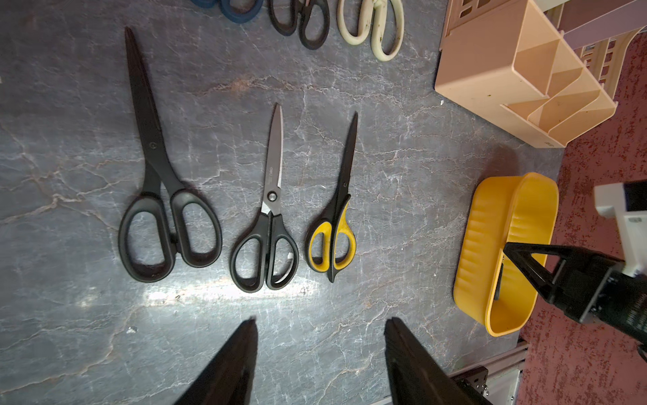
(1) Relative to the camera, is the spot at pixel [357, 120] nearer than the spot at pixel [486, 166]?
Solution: Yes.
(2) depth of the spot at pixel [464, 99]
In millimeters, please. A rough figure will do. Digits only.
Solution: 309
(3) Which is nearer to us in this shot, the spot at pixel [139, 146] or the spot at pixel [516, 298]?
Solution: spot at pixel [139, 146]
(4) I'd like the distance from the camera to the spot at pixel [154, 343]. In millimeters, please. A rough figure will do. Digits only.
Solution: 197
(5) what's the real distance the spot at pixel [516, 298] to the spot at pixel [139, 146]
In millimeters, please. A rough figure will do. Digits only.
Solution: 610
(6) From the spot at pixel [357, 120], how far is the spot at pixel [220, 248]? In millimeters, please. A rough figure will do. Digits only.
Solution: 189
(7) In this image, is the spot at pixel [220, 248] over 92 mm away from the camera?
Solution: Yes.
